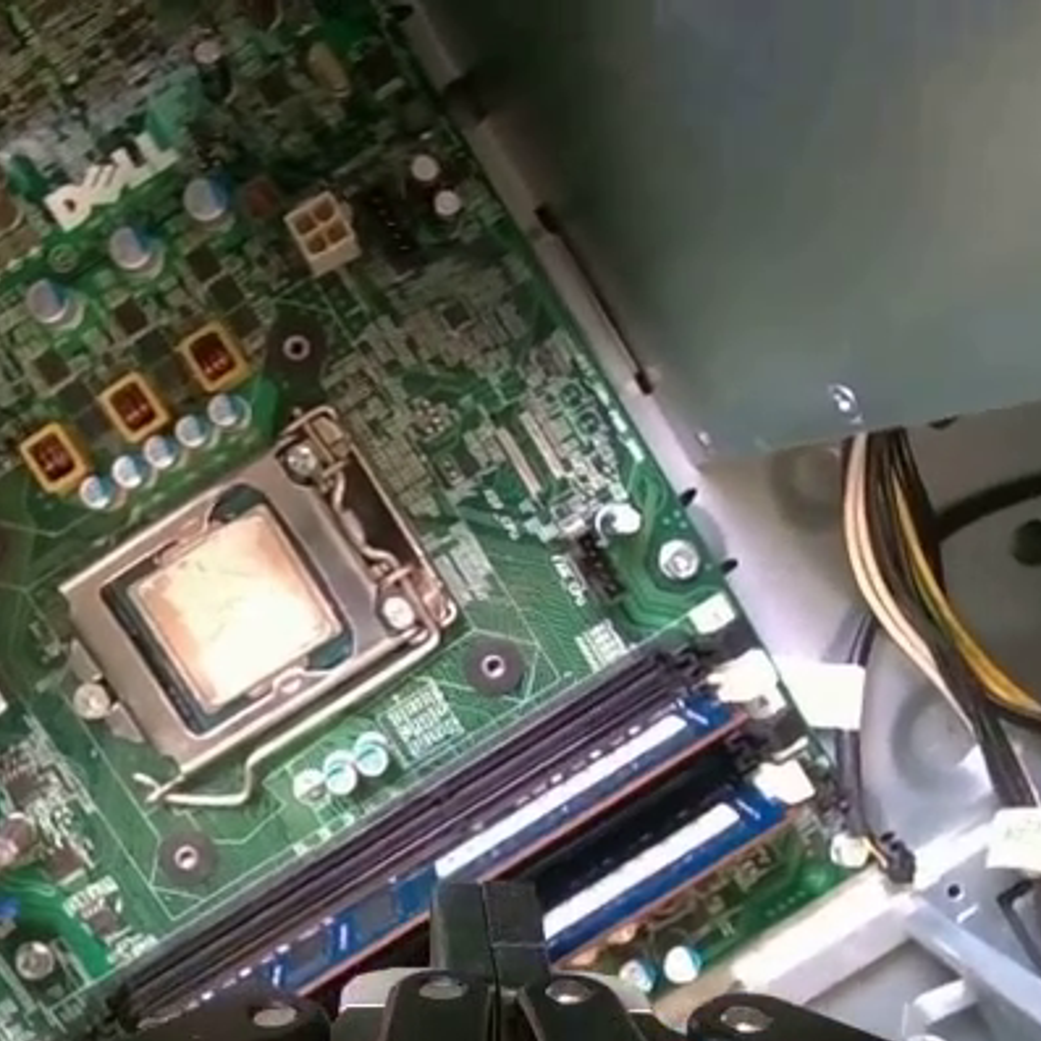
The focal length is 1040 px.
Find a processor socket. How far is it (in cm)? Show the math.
Location: (245, 617)
Edges: (179, 508), (322, 719)
Apparent size = sqrt((322 - 179)^2 + (719 - 508)^2) = 255 px
Real size ≈ 5.0 cm
Distance from the camera = focal length * real size / apparent size = 1040 * 5.0 / 255 = 20.4 cm
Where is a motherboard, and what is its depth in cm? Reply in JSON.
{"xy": [169, 565], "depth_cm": 20.4}
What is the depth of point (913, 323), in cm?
11.8
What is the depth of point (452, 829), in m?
0.209
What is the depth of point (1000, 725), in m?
0.214
